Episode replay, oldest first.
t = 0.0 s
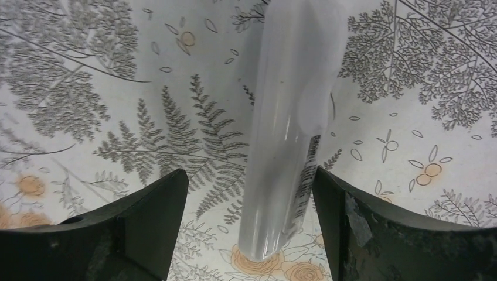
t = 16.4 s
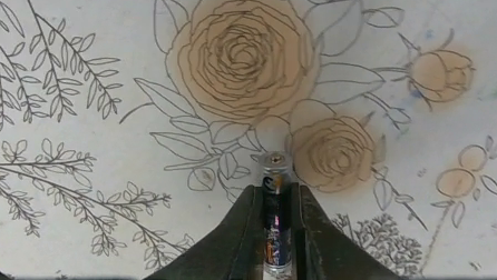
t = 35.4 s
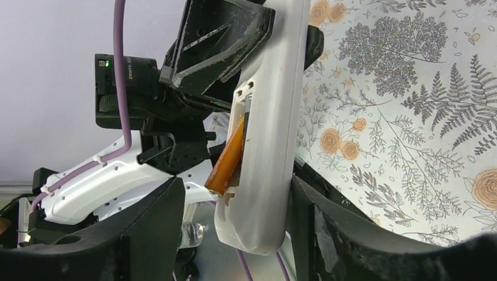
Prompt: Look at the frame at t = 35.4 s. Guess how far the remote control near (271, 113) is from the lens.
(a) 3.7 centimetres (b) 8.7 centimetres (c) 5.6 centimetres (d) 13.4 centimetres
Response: d

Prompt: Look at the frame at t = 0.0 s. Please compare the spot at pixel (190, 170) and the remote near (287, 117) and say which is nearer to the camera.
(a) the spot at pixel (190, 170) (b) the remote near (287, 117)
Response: b

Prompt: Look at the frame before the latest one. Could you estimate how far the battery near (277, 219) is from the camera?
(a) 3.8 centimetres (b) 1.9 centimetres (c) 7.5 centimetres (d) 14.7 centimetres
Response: d

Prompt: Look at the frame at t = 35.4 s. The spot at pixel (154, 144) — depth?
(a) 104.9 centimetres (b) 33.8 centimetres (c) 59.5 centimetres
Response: b

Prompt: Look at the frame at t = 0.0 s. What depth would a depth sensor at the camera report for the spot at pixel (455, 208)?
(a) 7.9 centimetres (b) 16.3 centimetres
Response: b

